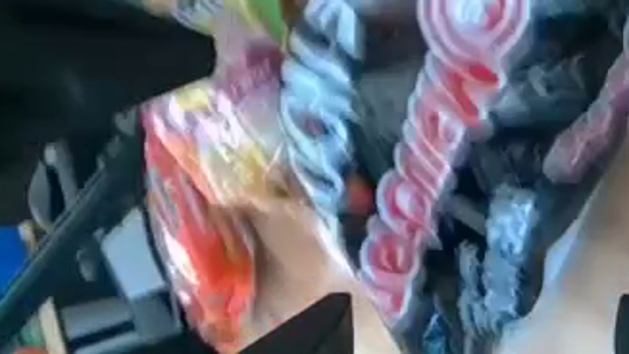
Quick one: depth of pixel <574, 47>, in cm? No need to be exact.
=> 12 cm
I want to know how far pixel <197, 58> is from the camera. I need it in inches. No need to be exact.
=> 8 in
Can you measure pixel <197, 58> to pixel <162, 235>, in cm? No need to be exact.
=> 27 cm
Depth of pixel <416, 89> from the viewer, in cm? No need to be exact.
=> 14 cm
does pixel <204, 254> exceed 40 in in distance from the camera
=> no
